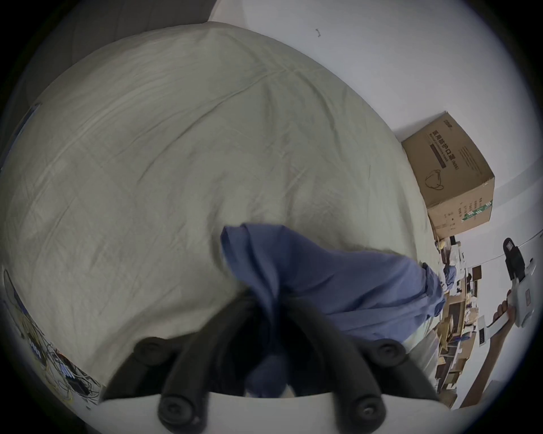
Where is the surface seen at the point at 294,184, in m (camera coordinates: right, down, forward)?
(0.023, -0.034, 0.159)

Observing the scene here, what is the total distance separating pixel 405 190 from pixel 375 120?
1.303 feet

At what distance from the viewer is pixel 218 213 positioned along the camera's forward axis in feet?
0.376

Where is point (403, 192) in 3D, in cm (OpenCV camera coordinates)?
(39.4, -7.6, 37.2)

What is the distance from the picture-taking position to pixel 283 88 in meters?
0.230

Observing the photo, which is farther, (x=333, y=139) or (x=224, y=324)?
(x=333, y=139)

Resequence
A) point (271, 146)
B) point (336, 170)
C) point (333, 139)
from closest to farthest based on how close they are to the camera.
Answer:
1. point (271, 146)
2. point (336, 170)
3. point (333, 139)

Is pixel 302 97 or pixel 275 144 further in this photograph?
pixel 302 97

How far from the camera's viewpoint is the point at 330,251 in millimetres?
145

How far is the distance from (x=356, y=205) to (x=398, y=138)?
1191 mm

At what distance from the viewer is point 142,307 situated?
0.070 meters

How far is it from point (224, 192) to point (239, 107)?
0.121 meters

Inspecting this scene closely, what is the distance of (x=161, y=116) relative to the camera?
11.3 centimetres

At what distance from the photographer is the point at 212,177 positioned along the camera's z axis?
12.1 cm

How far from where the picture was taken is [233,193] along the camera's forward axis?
125mm

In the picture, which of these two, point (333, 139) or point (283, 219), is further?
point (333, 139)

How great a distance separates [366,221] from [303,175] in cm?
11.8

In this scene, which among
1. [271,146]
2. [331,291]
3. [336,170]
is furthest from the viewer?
[336,170]

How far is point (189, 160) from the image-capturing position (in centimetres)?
11.6

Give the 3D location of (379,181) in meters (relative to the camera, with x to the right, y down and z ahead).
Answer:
(0.224, -0.075, 0.281)

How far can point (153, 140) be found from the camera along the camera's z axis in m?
0.105

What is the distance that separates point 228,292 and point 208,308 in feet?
0.059

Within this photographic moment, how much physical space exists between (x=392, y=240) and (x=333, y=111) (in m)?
0.296
